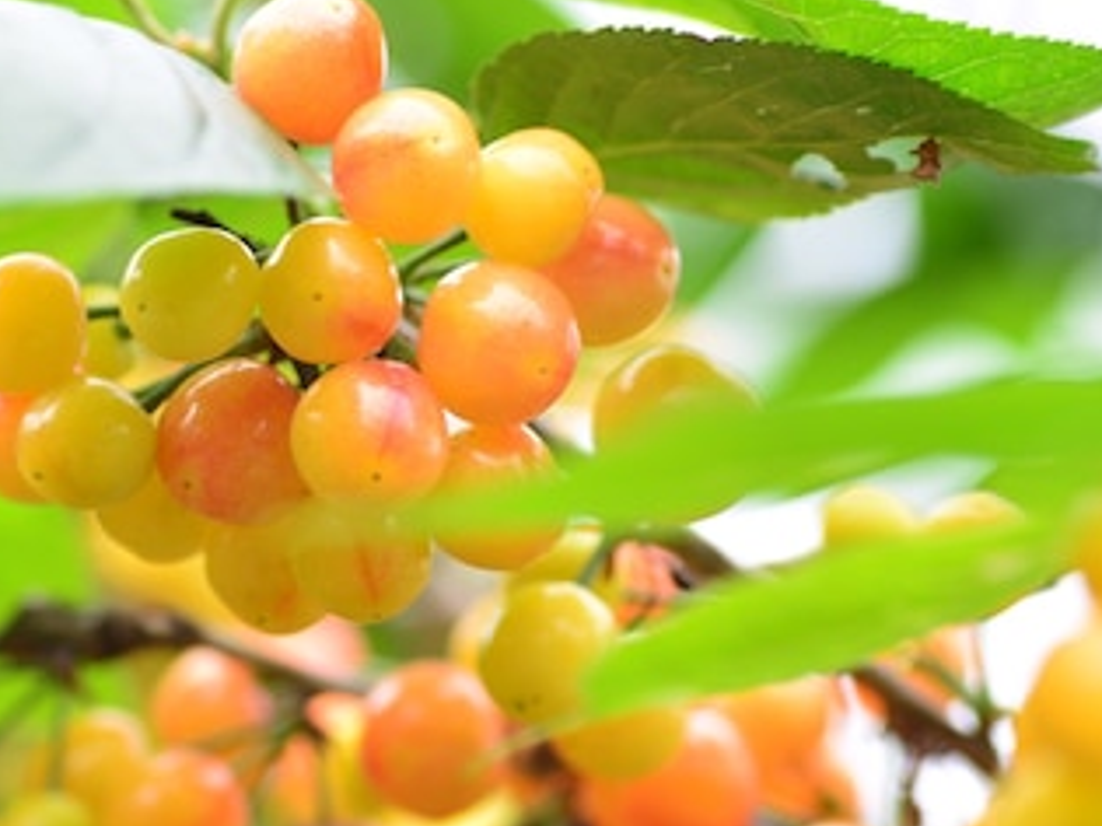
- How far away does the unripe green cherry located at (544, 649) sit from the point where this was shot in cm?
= 37.5
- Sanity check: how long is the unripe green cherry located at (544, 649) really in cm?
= 1.3
